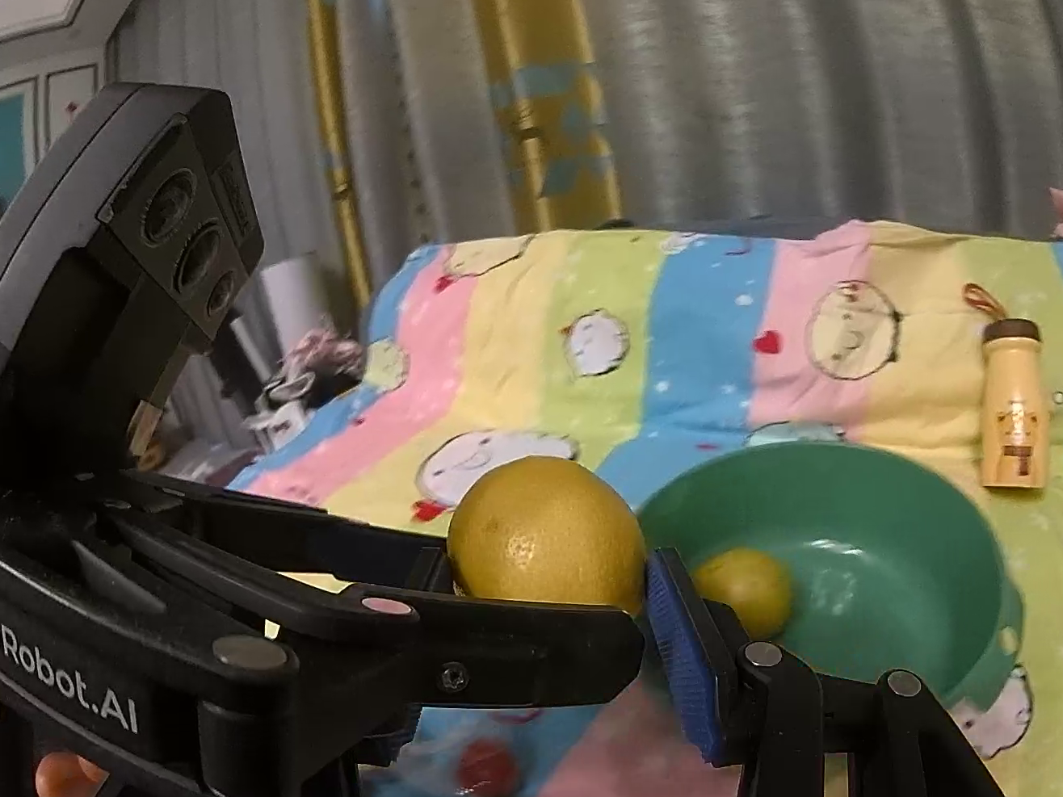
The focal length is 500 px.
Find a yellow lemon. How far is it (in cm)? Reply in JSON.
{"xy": [540, 529], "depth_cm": 11.1}
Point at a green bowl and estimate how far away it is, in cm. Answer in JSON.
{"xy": [895, 562], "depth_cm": 24.5}
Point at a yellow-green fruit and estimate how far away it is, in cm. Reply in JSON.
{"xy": [746, 580], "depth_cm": 23.9}
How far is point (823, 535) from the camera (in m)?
0.29
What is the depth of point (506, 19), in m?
0.74
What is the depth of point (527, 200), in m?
0.94
